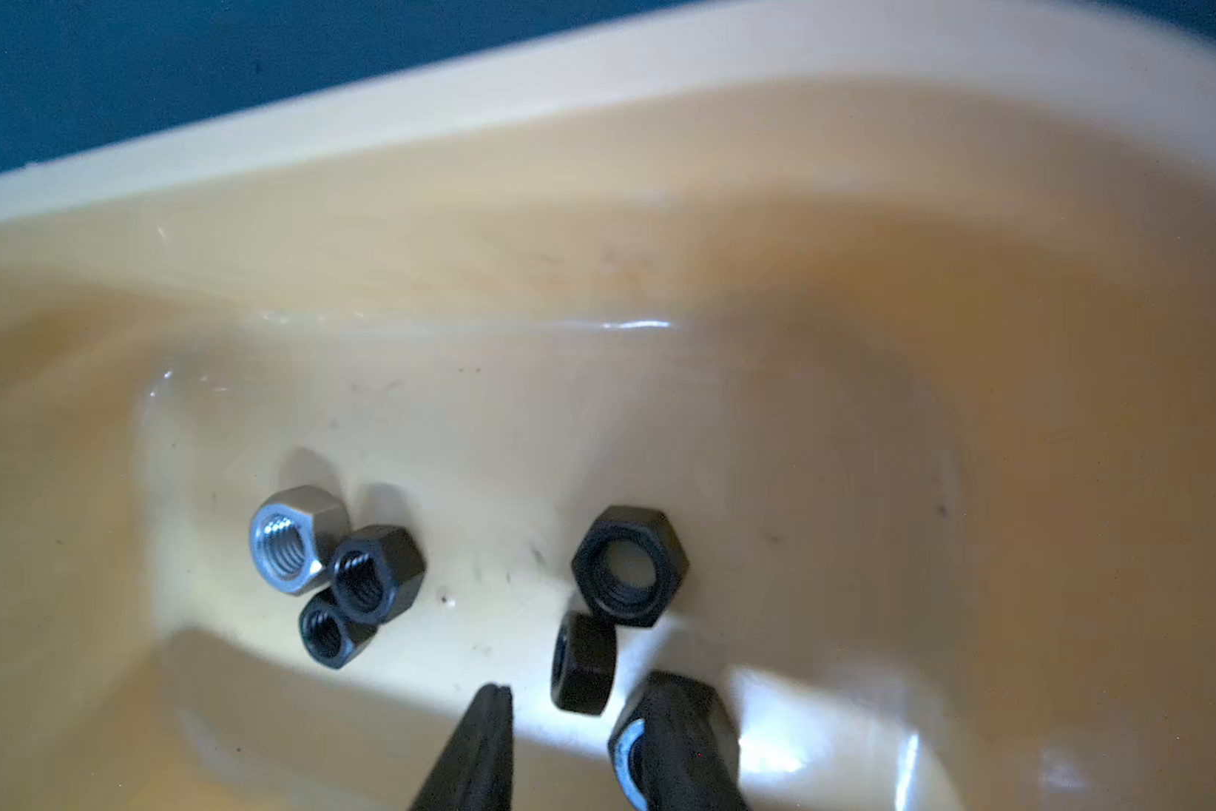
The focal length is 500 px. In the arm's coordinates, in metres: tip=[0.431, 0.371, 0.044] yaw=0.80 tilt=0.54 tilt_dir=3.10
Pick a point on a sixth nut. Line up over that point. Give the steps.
Sixth nut: at (627, 758)
Going straight down, the gripper lands at: (582, 696)
Offset right in the image ≈ 0.010 m
Offset up in the image ≈ -0.009 m
Image right, in the arm's axes = (cos(yaw), sin(yaw)) = (cos(0.80), sin(0.80)) = (0.697, 0.717)
Image up, in the arm's axes = (-sin(yaw), cos(yaw)) = (-0.717, 0.697)
Move = offset right × image right + offset up × image up = 0.010 × (0.697, 0.717) + (-0.009) × (-0.717, 0.697) = (0.013, 0.001) m
Target = tip + move = (0.431, 0.371) + (0.013, 0.001) = (0.444, 0.372) m
Length of the move = √(0.013² + 0.001²) = 0.013 m
Lined up before the move (within 0.02 m)? 0.013 < 0.02, so yes
